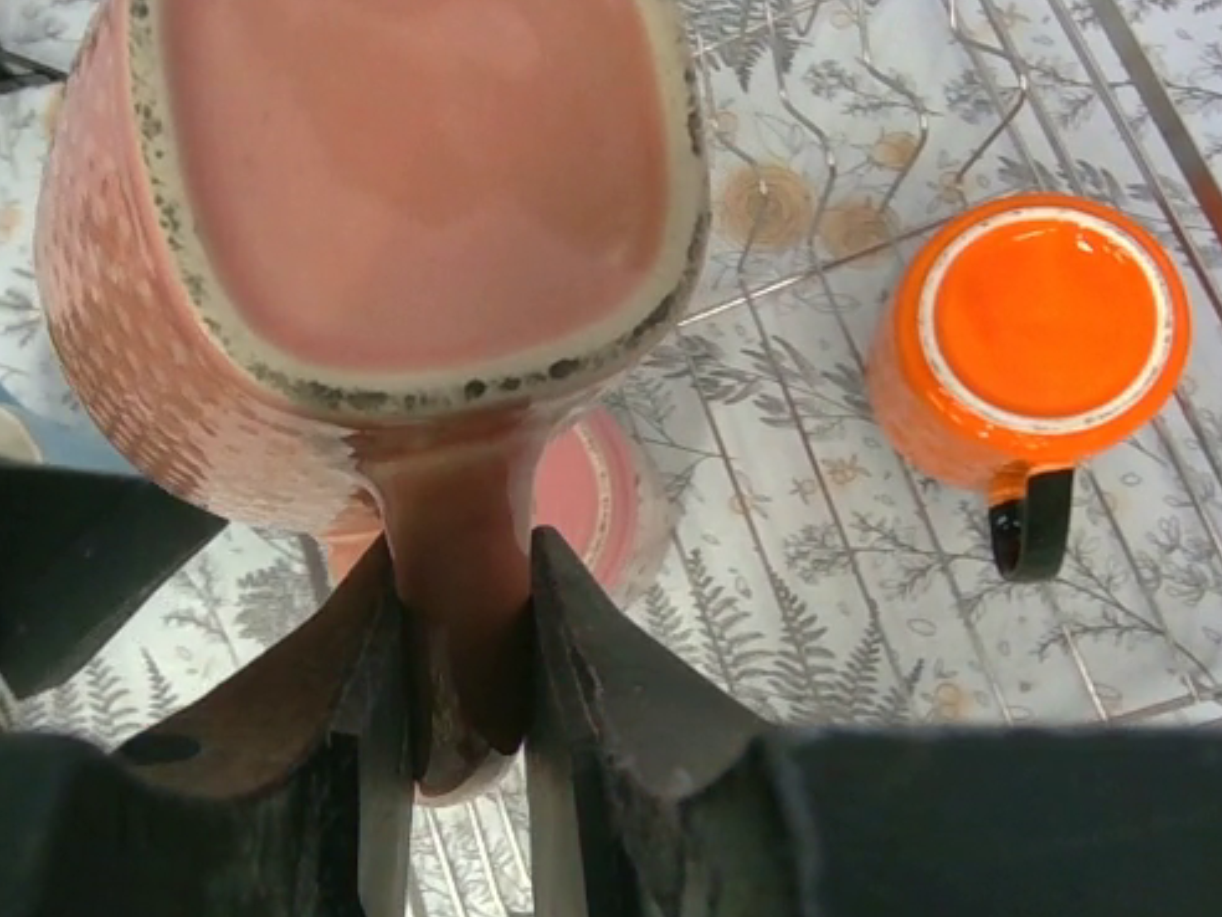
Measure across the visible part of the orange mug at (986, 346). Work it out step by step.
Physical span ≈ 7.6 cm
Opposite edges: (899, 290), (1125, 436)
Span in the image = √((1125 − 899)² + (436 − 290)²) = 269 px
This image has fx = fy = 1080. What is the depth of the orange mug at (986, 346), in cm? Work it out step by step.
Depth = focal length × physical span / span in the image = 1080 × 7.6 / 269 = 30.5 cm
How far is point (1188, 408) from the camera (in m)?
0.375
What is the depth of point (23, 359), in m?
0.550
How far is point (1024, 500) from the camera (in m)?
0.329
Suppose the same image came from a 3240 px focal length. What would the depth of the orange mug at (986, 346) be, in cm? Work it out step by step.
Depth = focal length × physical span / span in the image = 3240 × 7.6 / 269 = 91.5 cm
